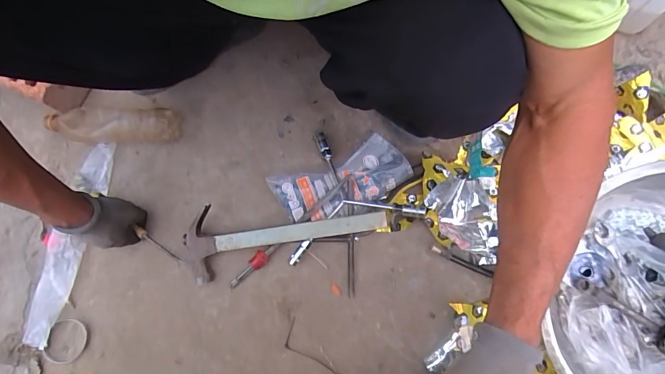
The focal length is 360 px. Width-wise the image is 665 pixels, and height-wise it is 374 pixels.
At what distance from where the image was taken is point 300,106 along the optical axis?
0.693m

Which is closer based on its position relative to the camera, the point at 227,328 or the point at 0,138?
the point at 0,138

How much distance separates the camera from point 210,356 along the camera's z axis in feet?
1.974

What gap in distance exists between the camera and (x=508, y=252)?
1.126 ft

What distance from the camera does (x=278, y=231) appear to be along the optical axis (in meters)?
0.595

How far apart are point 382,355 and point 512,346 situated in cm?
32.3

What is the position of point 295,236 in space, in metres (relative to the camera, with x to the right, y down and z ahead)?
(-0.061, 0.080, 0.594)

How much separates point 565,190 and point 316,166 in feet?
1.369

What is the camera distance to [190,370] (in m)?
0.600

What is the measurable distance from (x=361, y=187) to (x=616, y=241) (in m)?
0.408

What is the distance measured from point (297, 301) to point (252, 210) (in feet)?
0.578

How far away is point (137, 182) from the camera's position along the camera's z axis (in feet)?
2.186

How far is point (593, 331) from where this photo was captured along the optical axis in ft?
1.734

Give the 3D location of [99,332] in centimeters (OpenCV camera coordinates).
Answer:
(-39.5, 24.7, 62.2)

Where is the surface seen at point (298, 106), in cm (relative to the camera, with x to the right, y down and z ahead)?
(-6.5, -15.2, 69.3)

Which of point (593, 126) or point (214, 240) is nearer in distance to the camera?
point (593, 126)

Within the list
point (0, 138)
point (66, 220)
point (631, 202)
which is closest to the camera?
point (0, 138)

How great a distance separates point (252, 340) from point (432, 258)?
1.087 ft

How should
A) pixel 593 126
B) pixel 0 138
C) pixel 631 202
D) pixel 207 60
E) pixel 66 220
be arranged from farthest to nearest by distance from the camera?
pixel 207 60, pixel 631 202, pixel 66 220, pixel 0 138, pixel 593 126

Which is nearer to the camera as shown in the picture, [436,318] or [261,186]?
[436,318]

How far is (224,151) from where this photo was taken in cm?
67.7

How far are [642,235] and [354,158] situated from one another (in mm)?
460

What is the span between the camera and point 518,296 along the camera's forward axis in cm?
32.0
